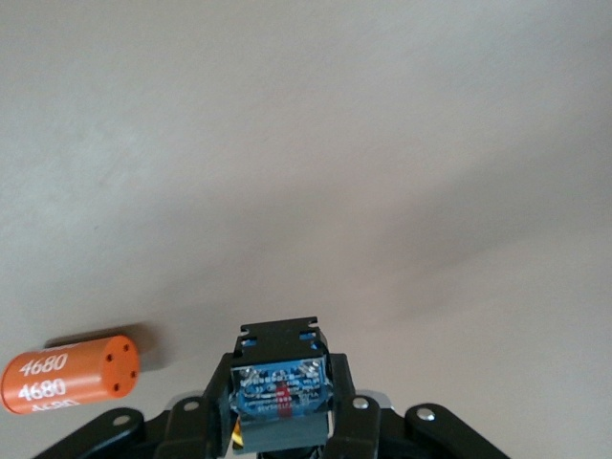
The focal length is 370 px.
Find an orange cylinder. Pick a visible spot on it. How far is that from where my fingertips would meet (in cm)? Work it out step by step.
Where the fingertips would meet: pixel (285, 373), depth ≈ 16.4 cm
Orange cylinder: pixel (69, 370), depth ≈ 26.1 cm
Ahead = object depth - fingertip depth = 26.1 - 16.4 = 9.7 cm
Right of the fingertips ≈ -16.0 cm
Down from the fingertips ≈ 3.5 cm
Straight-line distance = √(ahead² + right² + down²) = √(9.7² + (-16.0)² + 3.5²) = 19.0 cm
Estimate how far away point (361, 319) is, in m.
0.28
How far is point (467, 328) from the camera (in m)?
0.28
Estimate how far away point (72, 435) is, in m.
0.10
